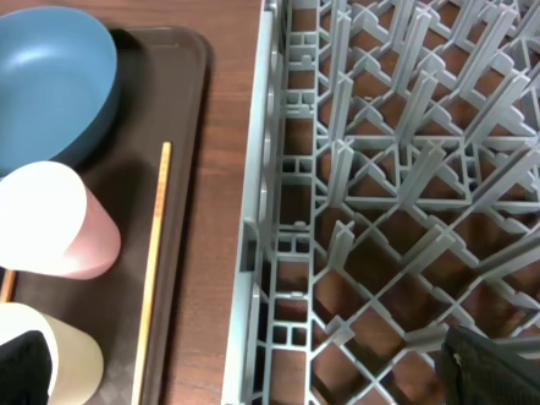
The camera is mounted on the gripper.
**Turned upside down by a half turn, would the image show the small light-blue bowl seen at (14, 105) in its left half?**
no

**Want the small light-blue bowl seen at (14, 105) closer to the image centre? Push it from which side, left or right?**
left

